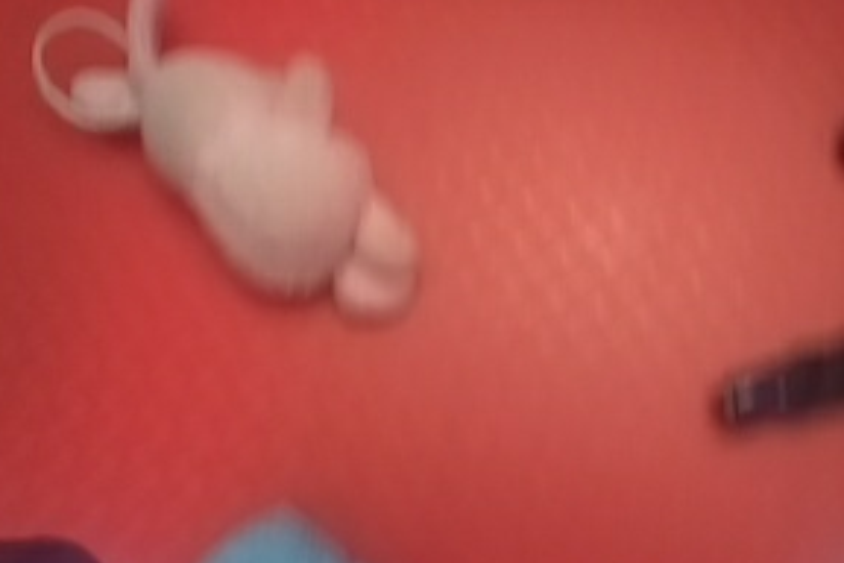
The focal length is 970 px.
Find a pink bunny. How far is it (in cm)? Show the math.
Position in the image: (241, 139)
Endpoints: (192, 203), (316, 62)
Size in pixels = sqrt((316 - 192)^2 + (203 - 62)^2) = 188 px
Real size: about 4.5 cm
Distance from the camera = focal length * real size / size in pixels = 970 * 4.5 / 188 = 23.2 cm
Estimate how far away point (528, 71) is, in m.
0.27
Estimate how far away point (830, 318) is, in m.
0.26
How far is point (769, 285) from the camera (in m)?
0.26
